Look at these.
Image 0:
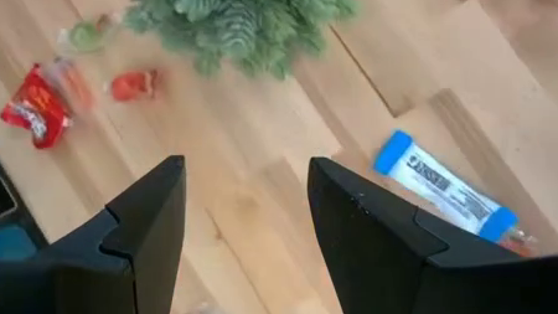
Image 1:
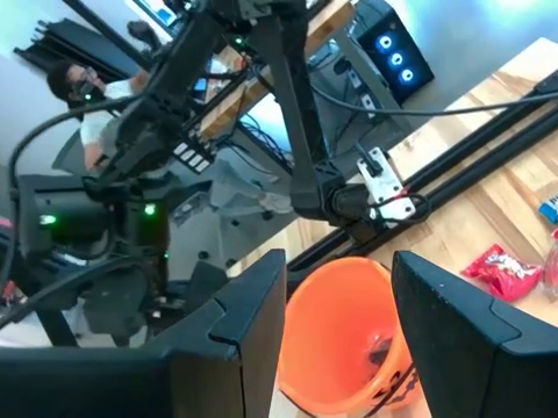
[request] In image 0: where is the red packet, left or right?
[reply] left
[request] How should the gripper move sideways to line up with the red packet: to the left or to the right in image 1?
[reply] right
